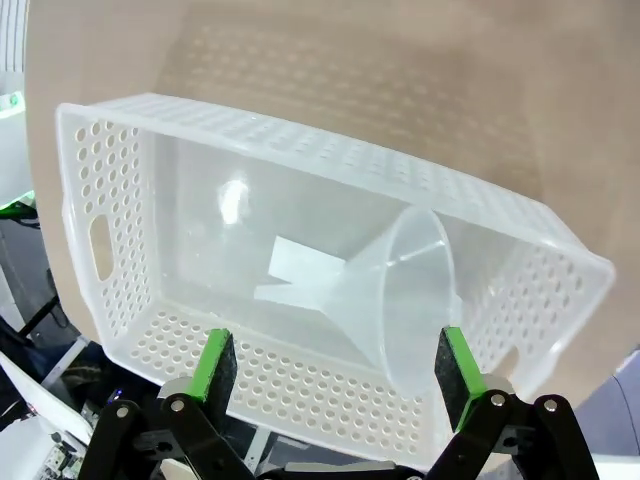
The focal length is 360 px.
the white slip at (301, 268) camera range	25.7 cm.
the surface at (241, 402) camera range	25.5 cm.
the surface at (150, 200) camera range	25.5 cm.
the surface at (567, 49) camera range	14.1 cm.
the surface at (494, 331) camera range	22.0 cm.
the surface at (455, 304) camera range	24.2 cm.
